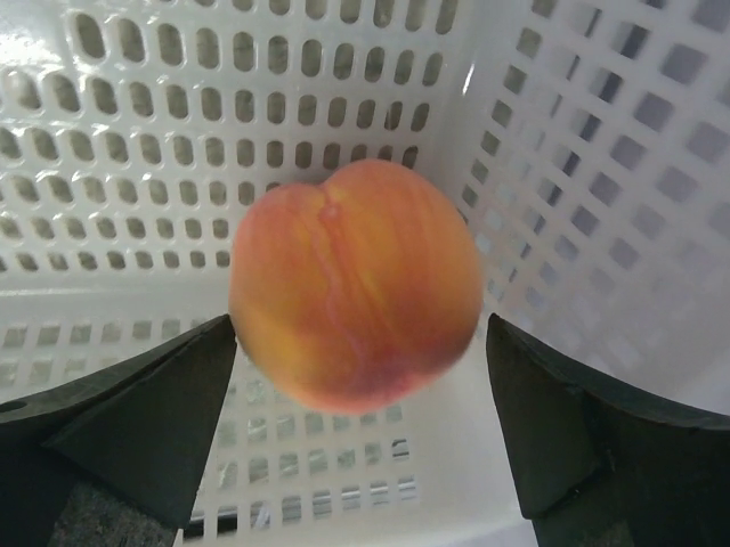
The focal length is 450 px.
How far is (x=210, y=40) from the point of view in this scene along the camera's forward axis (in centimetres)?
12.0

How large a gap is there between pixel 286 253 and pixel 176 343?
37mm

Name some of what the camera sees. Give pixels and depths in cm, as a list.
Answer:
- peach-pink fruit (356, 285): 11.3 cm

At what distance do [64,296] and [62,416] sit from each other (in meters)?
0.119

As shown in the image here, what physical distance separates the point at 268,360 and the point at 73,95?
9.1cm

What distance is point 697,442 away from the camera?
51mm

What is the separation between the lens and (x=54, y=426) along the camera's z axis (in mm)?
67

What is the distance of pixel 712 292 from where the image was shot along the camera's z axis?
9.7 cm

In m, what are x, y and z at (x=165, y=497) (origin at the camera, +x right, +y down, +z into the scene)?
(-0.048, 0.052, 0.102)

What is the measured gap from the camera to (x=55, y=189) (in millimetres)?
140

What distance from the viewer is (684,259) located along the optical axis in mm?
101

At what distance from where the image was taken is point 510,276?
0.150 meters

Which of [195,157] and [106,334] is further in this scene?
[106,334]

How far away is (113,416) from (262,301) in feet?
0.149

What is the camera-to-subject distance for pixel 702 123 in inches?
3.62

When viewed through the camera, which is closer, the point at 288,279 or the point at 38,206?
the point at 288,279

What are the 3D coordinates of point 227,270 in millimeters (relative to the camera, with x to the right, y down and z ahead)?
(-58, 0, 179)

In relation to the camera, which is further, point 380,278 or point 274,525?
point 274,525
